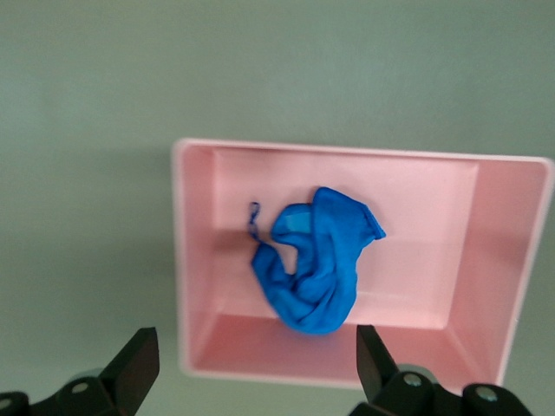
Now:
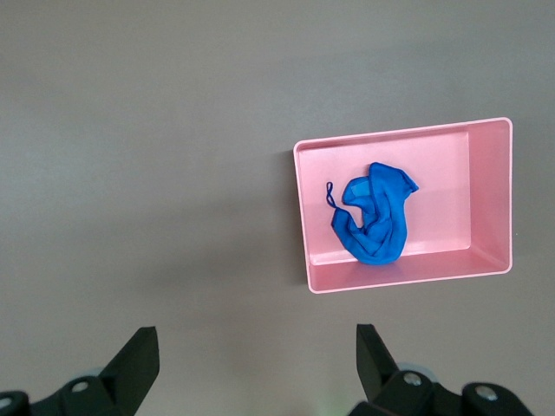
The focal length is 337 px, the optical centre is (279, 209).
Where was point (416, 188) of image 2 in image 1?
[382, 235]
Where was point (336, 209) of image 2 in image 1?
[259, 243]
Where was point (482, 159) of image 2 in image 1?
[490, 212]
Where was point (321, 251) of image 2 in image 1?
[232, 295]
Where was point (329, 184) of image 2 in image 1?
[255, 205]
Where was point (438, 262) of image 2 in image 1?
[392, 346]
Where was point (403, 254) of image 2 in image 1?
[348, 321]
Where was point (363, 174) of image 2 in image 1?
[307, 200]
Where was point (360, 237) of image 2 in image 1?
[283, 296]
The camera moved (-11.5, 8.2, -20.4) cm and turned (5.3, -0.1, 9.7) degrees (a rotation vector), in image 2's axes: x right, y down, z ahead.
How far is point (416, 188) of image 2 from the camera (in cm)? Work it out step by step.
In image 1: (382, 235)
Lens distortion: small
Without the rotation = (382, 235) rotated by (-5.3, 0.1, -9.7) degrees = (389, 248)
Shift in y = 248 - 188 = 60 px
Pixels from centre = 248 - 209 = 39 px
Depth = (focal length * move down - pixels from centre * move ahead) / shift = (337 * 8.2 - 39 * (-20.4)) / 60 = (2763.4 - (-795.6)) / 60 = 3559 / 60 = 59.3 cm
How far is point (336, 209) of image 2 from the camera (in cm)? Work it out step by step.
In image 1: (259, 243)
Lens distortion: small
Without the rotation = (259, 243) rotated by (-5.3, 0.1, -9.7) degrees = (268, 278)
Shift in y = 278 - 209 = 69 px
Pixels from centre = 278 - 209 = 69 px
Depth = (focal length * move down - pixels from centre * move ahead) / shift = (337 * 8.2 - 69 * (-20.4)) / 69 = (2763.4 - (-1407.6)) / 69 = 4171 / 69 = 60.4 cm
